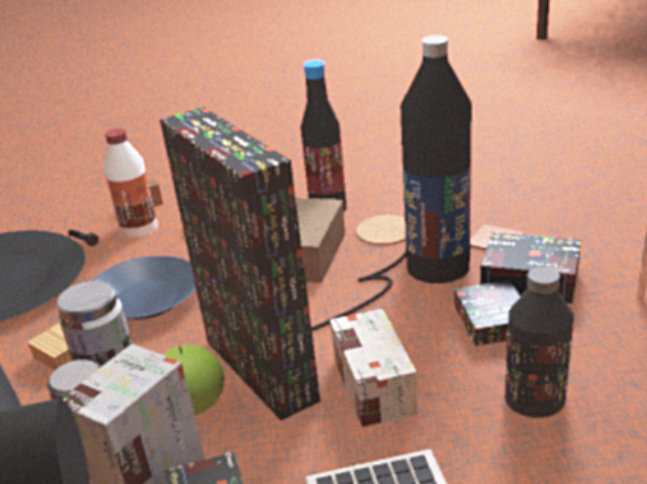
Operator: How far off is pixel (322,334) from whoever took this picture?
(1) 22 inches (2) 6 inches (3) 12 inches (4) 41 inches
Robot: 4
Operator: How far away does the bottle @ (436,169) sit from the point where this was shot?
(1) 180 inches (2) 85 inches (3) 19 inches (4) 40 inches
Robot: 4
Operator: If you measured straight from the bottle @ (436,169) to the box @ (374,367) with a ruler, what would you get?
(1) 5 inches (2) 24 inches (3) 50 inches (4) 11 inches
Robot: 4
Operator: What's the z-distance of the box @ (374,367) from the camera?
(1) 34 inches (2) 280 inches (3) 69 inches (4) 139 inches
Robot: 1
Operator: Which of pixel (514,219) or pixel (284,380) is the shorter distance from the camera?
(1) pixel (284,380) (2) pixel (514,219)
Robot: 1
